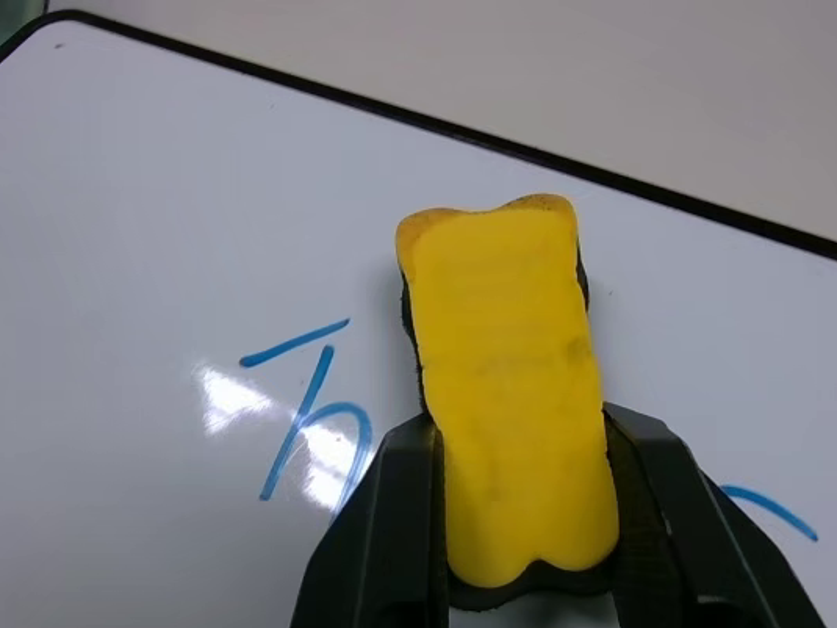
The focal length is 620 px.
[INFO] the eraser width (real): 2.7 centimeters.
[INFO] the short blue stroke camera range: 10.6 centimeters.
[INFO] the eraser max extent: 6.4 centimeters.
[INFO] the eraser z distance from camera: 9.4 centimeters.
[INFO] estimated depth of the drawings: 12.2 centimeters.
